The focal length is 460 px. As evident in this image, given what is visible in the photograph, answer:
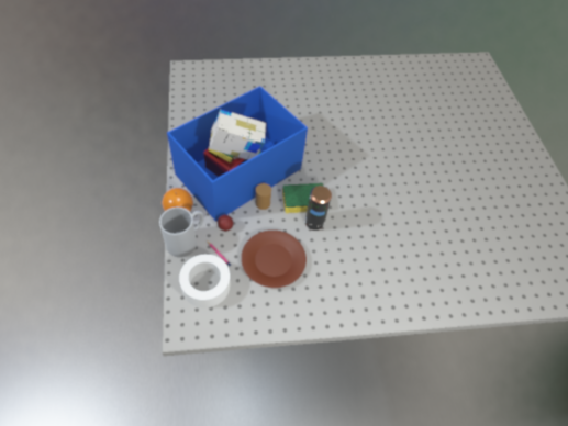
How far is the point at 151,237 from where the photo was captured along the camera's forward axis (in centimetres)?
220.2

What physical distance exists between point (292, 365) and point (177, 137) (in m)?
1.140

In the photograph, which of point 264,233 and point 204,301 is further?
point 264,233

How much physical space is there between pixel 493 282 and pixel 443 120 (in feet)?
1.860

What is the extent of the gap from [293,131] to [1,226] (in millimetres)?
1677

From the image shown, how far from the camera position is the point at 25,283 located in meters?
2.027

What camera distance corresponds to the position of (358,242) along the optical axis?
1.218 metres

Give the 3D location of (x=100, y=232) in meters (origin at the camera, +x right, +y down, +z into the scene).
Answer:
(-0.878, 0.092, 2.198)

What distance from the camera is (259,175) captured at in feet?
3.950

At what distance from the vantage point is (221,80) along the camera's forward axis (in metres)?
1.530

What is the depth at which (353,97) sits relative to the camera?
5.015 ft

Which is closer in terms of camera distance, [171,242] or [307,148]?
[171,242]

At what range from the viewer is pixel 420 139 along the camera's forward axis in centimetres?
144.0

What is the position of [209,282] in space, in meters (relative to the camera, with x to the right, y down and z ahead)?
(-0.181, 0.169, 1.123)

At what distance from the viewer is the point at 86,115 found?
261.2cm

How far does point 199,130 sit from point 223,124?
0.141m

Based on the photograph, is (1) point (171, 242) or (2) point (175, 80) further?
(2) point (175, 80)
